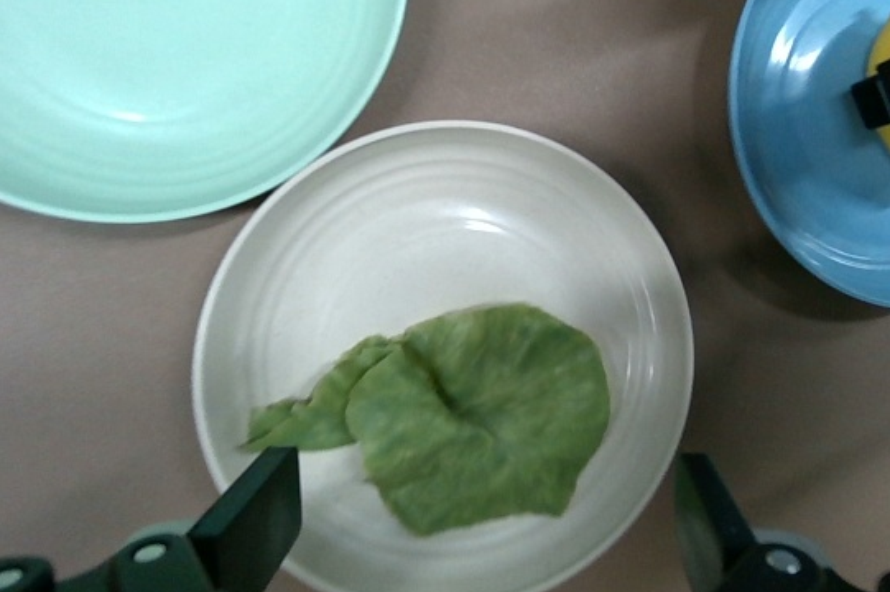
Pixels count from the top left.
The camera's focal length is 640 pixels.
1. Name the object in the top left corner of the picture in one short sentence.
It is a mint green plate.
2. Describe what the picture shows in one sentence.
A green leaf lies on a white plate between two dark gripper fingers, with parts of a mint green plate and a blue plate nearby on a brownish surface.
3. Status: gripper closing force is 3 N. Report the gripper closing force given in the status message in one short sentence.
The gripper closing force is 3 N.
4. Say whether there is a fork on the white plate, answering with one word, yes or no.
No
5. So is the wrinkled lettuce near (466, 416) left of the fingers, or right of them?
left
